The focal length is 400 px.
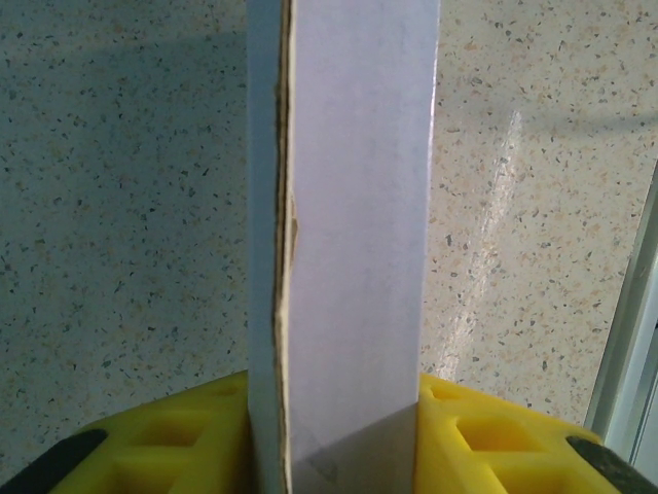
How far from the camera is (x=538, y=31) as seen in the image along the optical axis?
0.197 meters

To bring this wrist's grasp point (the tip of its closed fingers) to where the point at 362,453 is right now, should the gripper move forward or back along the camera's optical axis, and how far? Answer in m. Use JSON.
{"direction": "back", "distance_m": 0.024}

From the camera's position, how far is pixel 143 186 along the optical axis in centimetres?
19.5

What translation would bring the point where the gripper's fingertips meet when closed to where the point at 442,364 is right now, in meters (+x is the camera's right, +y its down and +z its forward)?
(0.058, 0.028, 0.117)

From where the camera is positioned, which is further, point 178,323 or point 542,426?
point 178,323

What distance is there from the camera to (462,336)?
0.685 ft

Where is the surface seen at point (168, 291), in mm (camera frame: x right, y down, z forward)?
(-80, 23, 200)

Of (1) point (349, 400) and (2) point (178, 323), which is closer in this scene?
(1) point (349, 400)

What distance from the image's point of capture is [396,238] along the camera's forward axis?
0.067 m

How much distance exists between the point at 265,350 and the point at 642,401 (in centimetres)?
24.6

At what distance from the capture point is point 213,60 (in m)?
0.191

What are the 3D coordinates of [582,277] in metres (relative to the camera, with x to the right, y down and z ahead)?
(0.133, 0.016, 0.209)

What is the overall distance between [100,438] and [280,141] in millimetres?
54

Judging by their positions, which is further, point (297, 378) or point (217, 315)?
point (217, 315)

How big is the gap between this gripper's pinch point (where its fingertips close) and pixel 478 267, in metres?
0.138

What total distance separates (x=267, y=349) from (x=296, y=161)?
0.099 feet

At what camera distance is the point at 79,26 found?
187mm

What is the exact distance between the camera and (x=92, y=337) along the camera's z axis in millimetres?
200

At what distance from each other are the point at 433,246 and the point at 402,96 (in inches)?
5.77

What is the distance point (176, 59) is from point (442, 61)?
12.9cm

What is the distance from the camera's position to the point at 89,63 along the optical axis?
7.42 inches

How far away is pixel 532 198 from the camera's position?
20.4 cm

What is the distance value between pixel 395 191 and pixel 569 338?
19.5 centimetres

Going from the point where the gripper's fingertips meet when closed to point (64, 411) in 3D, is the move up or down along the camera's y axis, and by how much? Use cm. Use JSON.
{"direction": "down", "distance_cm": 5.0}

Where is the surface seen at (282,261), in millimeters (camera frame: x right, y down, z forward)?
(-7, 2, 62)
